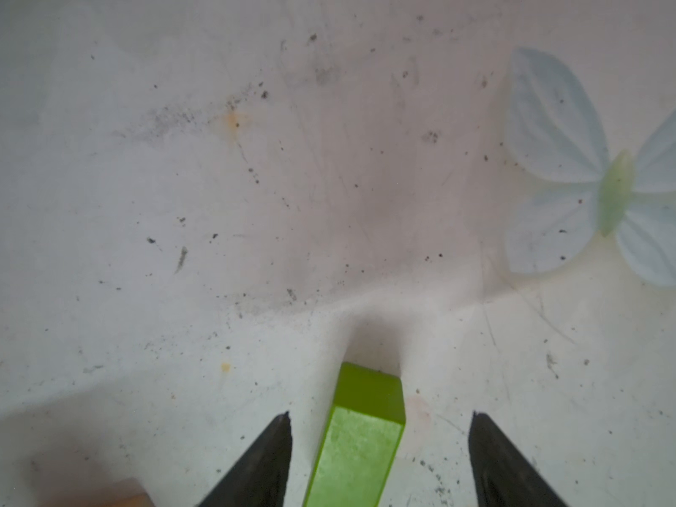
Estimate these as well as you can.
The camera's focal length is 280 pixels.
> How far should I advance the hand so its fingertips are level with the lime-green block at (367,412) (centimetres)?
1.2 centimeters
